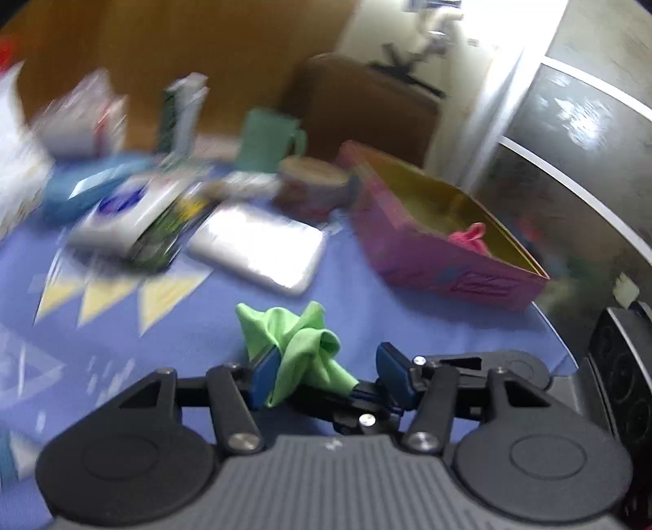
distance camera to the surface at x=371, y=69 (cm): 47.3
true distance the surface at x=159, y=513 to the surface at x=267, y=27 (cm): 55.0
camera range to the surface at x=444, y=138 (cm): 67.6
farther from viewpoint the surface at x=160, y=376 vs the surface at x=267, y=27: surface at x=267, y=27
farther from camera (the surface at x=202, y=149 vs the surface at x=399, y=240): surface at x=202, y=149
the surface at x=371, y=69 / the surface at x=444, y=138 distance (cm): 29.4
the surface at x=159, y=513 depth (cm): 3.4
